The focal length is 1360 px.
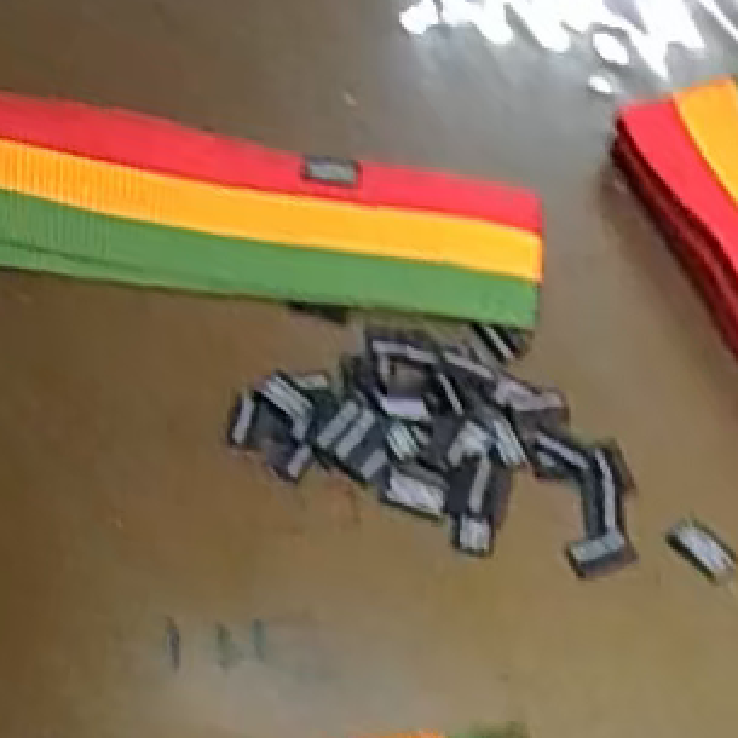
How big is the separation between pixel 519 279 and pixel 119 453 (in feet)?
0.598

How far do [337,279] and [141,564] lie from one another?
158mm

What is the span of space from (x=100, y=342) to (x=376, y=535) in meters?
0.136

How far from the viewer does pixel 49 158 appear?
585 mm

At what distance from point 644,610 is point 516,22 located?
0.369 m

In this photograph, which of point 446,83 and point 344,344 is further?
point 446,83

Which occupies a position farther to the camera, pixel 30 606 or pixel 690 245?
pixel 690 245

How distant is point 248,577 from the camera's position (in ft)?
1.571

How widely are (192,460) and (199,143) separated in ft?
0.512

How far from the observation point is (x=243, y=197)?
1.924 feet

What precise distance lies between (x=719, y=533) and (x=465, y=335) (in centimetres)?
12.9

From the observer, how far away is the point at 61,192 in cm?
58.2

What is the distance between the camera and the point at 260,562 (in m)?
0.483

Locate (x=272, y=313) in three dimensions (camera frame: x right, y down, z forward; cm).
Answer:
(-3.9, -2.2, 55.6)

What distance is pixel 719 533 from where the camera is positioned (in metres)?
0.513

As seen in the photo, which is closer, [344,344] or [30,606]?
[30,606]

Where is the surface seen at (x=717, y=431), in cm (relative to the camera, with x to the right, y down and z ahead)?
(13.2, 2.5, 53.8)

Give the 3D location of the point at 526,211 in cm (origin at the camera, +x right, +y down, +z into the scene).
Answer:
(6.6, -6.6, 60.0)

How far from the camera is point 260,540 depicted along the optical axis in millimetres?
488

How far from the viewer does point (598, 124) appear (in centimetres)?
66.6

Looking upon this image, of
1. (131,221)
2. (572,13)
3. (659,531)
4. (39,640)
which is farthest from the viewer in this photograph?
(572,13)

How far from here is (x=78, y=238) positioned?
0.564 metres

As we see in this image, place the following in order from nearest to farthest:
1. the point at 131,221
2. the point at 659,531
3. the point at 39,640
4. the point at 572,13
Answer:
1. the point at 39,640
2. the point at 659,531
3. the point at 131,221
4. the point at 572,13
